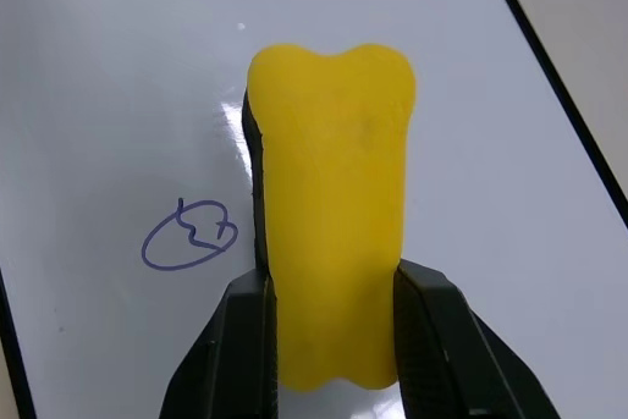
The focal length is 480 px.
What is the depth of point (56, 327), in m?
0.141
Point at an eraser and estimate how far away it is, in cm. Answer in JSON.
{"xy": [334, 251], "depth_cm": 9.0}
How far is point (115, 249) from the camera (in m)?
0.147
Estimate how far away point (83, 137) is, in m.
0.154
